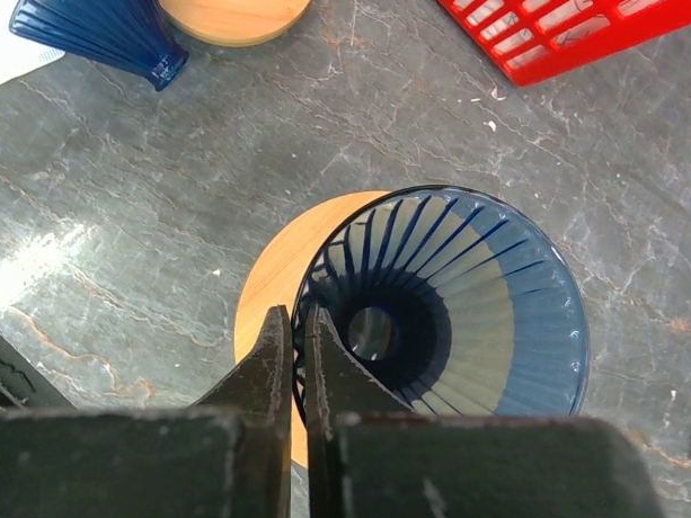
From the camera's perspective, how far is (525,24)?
31.6 centimetres

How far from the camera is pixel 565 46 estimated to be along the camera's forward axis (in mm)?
313

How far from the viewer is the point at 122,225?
30.6 cm

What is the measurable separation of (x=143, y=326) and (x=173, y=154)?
115 mm

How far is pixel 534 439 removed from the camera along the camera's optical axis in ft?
0.111

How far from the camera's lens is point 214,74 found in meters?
0.325

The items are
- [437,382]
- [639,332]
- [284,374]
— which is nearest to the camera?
[284,374]

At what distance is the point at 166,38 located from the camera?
0.942ft

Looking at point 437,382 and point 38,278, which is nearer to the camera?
point 437,382

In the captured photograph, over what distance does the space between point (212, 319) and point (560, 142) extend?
0.300 meters

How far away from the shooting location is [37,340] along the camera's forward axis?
0.290 m

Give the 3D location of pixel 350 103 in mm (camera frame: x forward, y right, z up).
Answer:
(350, 3, 112)

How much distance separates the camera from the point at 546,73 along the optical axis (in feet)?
1.124

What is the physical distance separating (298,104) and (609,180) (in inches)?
10.18

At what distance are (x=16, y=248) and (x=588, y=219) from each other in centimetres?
41.6

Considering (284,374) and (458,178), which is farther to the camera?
(458,178)

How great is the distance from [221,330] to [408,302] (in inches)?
6.74

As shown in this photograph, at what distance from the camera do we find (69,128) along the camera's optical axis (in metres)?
0.299

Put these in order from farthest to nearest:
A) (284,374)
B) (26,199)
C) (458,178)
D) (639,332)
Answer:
(639,332)
(458,178)
(26,199)
(284,374)

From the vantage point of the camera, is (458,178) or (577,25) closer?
(577,25)

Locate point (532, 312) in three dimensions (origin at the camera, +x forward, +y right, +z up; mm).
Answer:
(168, 62, -18)

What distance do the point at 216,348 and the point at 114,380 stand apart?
0.068m

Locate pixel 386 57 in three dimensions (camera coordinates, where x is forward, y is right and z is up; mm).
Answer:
(359, 29, 147)
